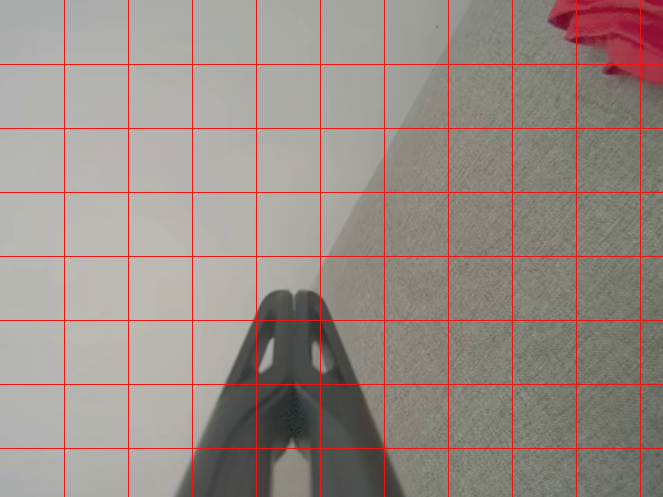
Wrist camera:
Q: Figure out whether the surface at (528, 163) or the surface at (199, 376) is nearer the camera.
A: The surface at (528, 163).
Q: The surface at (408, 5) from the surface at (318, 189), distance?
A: 221mm.
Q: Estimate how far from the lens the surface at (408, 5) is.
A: 522mm.
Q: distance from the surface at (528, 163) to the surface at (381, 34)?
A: 356mm.
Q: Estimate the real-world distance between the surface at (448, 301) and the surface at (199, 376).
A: 525mm.
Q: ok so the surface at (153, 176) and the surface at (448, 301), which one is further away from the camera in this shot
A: The surface at (153, 176).
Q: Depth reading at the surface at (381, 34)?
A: 533mm.
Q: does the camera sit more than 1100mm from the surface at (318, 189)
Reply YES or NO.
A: NO.
